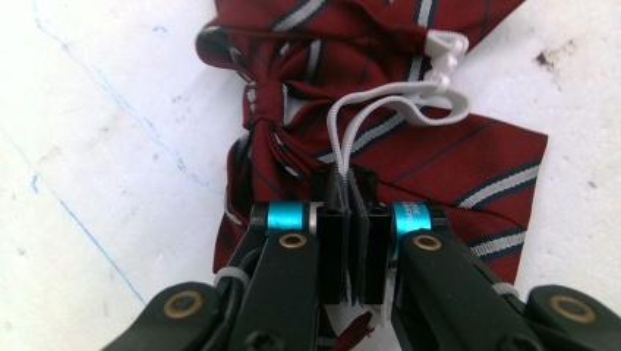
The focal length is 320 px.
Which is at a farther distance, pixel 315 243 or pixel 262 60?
pixel 262 60

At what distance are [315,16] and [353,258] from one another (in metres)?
0.08

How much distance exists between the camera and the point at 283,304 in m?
0.05

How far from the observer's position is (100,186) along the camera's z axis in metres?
0.14

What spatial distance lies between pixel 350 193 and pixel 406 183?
1.38 inches

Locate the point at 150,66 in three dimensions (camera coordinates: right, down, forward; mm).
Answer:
(-71, -48, 141)

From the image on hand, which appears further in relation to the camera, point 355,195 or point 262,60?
point 262,60

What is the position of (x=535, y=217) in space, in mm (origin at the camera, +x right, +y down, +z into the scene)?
(75, 14, 104)

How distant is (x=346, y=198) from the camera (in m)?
0.08

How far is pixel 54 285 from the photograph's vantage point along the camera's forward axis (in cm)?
14.2

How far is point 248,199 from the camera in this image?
0.11m

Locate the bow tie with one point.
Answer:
(469, 171)

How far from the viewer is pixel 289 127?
4.41 inches

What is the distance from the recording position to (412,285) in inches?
2.60

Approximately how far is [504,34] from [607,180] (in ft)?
0.19

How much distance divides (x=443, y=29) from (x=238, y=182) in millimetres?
87

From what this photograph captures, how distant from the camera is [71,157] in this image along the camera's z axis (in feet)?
0.48
